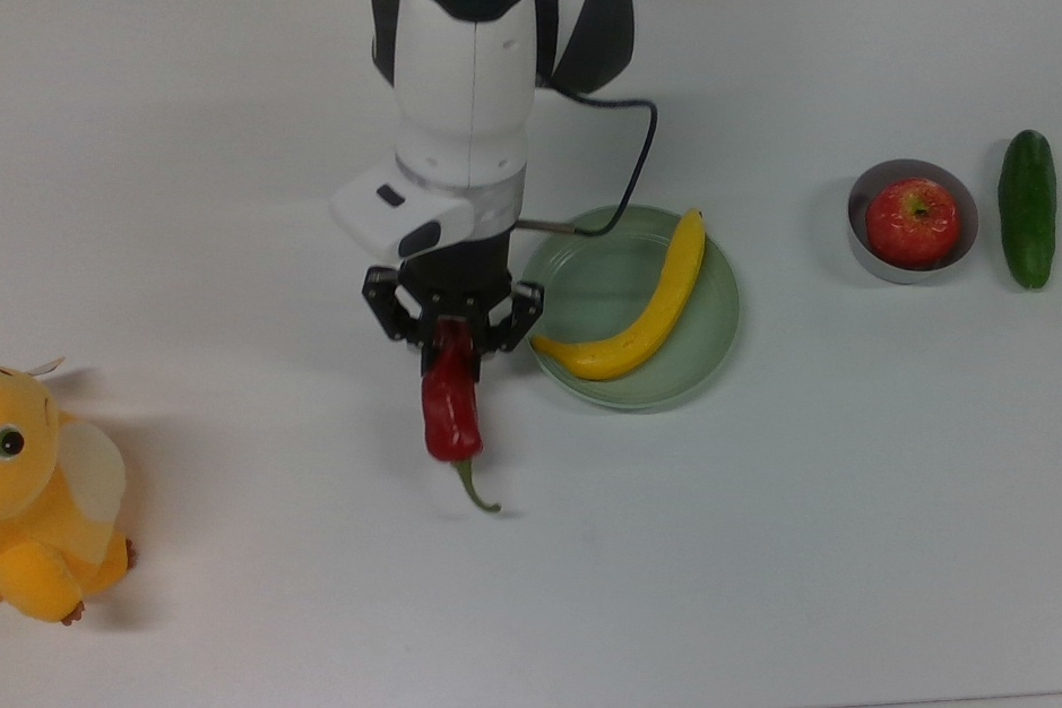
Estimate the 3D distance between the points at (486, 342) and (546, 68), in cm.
22.2
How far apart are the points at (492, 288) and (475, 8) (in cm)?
23.9
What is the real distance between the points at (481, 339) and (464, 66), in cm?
26.4
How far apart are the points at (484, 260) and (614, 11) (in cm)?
19.2
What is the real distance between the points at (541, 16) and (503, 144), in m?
0.096
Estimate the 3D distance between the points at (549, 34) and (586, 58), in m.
0.031
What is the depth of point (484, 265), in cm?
70.9
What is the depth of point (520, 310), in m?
0.775
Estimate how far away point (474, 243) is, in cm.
69.6
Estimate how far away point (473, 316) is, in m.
0.763
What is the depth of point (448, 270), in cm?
70.3
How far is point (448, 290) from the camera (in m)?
0.715
